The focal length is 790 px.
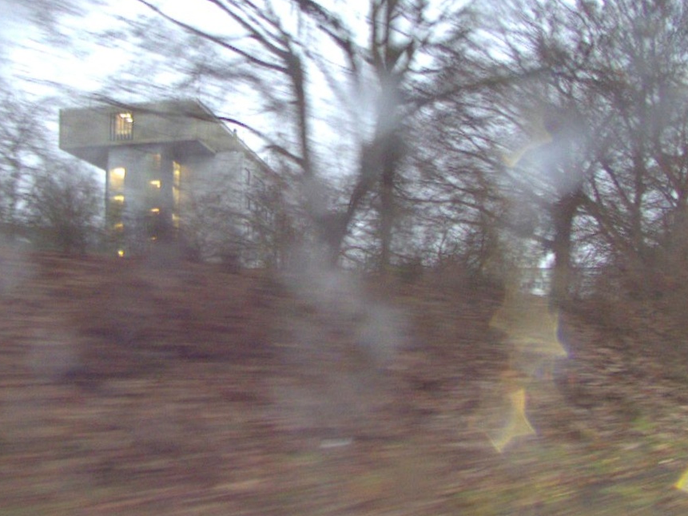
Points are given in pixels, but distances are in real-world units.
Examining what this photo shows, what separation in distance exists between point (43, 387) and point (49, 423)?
712 millimetres

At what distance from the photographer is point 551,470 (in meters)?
7.32

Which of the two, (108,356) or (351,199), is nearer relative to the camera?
(108,356)

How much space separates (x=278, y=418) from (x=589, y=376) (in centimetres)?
655

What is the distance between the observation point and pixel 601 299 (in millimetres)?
16425

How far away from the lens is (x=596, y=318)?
16.4 meters

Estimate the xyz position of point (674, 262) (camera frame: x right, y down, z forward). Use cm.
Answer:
(805, 20, 2194)

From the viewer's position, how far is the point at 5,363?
584cm

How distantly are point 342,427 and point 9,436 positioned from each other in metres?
3.09

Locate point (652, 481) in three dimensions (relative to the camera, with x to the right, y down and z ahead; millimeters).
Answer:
(2697, 1940, 7606)

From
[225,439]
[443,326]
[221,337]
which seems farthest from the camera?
[443,326]

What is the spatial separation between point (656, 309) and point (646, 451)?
1199 centimetres

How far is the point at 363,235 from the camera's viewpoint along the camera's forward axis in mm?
10277

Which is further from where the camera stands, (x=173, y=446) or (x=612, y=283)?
(x=612, y=283)

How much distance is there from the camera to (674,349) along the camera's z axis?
15815 millimetres

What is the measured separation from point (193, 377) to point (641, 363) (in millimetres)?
9350

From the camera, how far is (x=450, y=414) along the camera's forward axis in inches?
333

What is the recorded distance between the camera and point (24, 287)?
742 cm

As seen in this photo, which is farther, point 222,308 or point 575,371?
point 575,371

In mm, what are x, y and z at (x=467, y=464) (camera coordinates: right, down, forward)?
(1063, 1757, 7214)

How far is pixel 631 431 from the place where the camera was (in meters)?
9.53

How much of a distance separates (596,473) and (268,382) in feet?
9.98

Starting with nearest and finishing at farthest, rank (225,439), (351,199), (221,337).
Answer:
(225,439) → (221,337) → (351,199)
